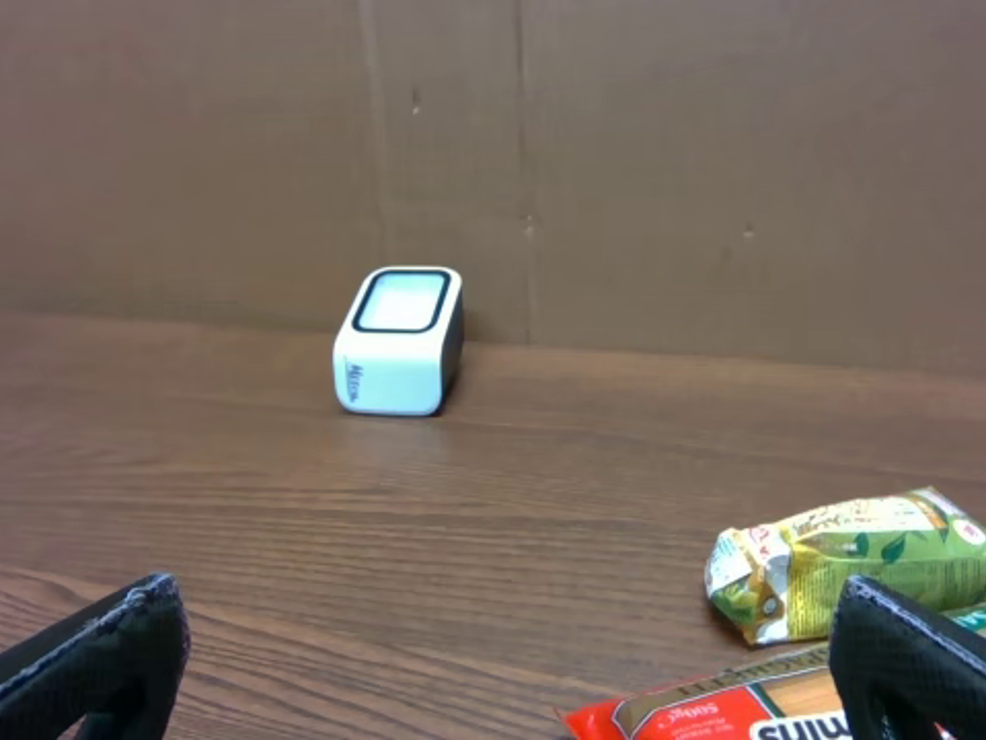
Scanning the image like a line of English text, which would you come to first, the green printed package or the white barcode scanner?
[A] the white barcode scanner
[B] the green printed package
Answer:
[A] the white barcode scanner
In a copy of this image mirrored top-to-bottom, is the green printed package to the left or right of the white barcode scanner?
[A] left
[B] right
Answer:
[B] right
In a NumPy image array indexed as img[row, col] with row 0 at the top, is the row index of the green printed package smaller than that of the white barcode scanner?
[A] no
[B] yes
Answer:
[A] no
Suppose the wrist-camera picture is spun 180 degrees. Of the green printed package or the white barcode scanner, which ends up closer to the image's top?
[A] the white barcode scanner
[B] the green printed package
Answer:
[B] the green printed package
